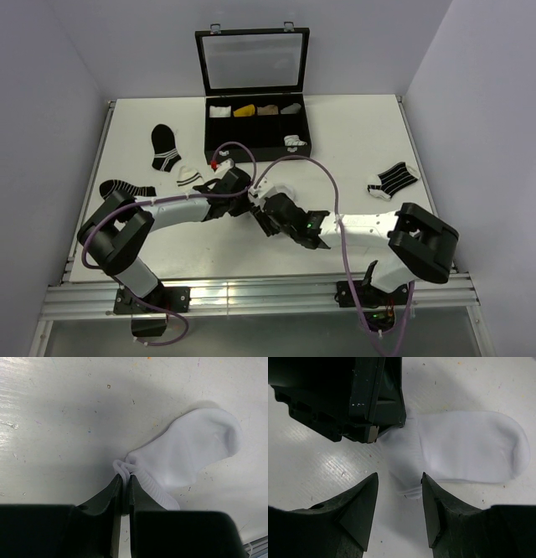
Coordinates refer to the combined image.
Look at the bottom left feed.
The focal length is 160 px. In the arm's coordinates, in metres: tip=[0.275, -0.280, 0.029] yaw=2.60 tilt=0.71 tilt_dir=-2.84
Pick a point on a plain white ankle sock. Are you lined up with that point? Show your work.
Plain white ankle sock: at (192, 448)
Spot straight below the gripper: (127, 477)
Error right in the image ≈ 0.094 m
Error up in the image ≈ 0.010 m
Image right, in the arm's axes = (cos(yaw), sin(yaw)) = (cos(2.60), sin(2.60)) = (-0.857, 0.516)
Image up, in the arm's axes = (-sin(yaw), cos(yaw)) = (-0.516, -0.857)
Move = error right × image right + error up × image up = 0.094 × (-0.857, 0.516) + 0.010 × (-0.516, -0.857) = (-0.086, 0.040) m
Goal = tip + move = (0.275, -0.280) + (-0.086, 0.040) = (0.189, -0.240) m
Distance to move = √((-0.086)² + 0.040²) = 0.095 m
Lined up (within 0.02 m)? 0.095 ≥ 0.02, so no
